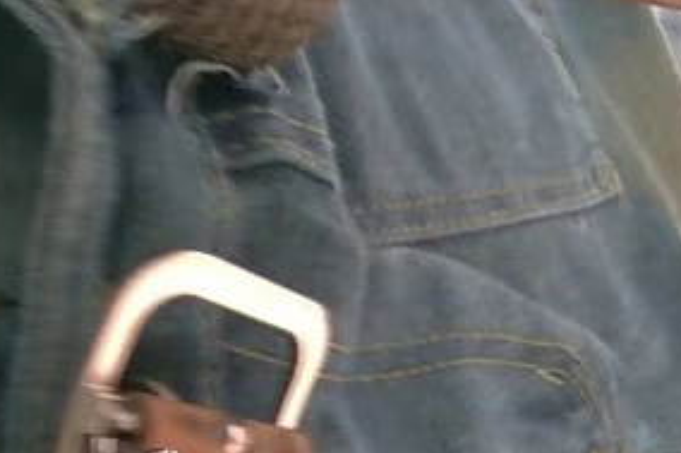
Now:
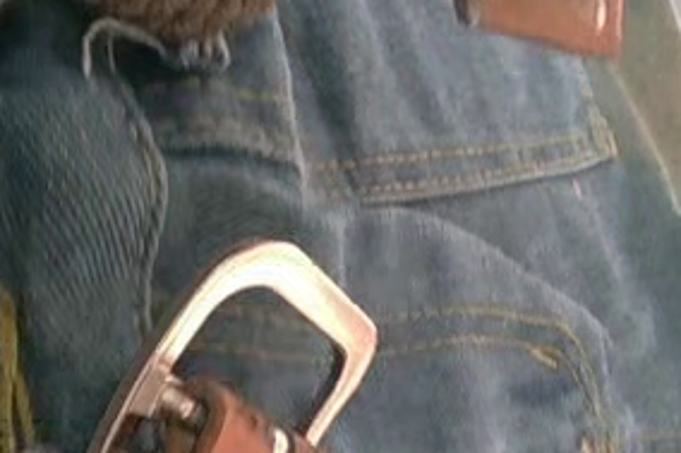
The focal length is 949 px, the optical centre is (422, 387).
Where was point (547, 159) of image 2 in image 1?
[552, 199]
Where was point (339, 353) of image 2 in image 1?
moved
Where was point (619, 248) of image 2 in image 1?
[626, 276]
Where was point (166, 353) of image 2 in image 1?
moved
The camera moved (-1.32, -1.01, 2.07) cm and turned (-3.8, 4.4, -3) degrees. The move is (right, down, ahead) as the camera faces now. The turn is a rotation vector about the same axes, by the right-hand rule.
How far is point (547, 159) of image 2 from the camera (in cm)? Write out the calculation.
Same point in image 1: (552, 199)
Lens distortion: small
With the camera's turn undone = (552, 199) rotated by (3.8, -4.4, 3) degrees = (491, 140)
Shift in x = 491 - 547 = -56 px
Pixels from centre = 491 - 422 = 69 px
Depth = (focal length * move right - pixels from centre * move ahead) / shift = (949 * (-1.32) - 69 * 2.07) / (-56) = (-1252.68 - 142.83) / (-56) = -1395.51 / (-56) = 24.9 cm
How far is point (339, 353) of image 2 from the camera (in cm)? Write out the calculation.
Same point in image 1: it moved, so can't triangulate
Depth ~ 15.8 cm
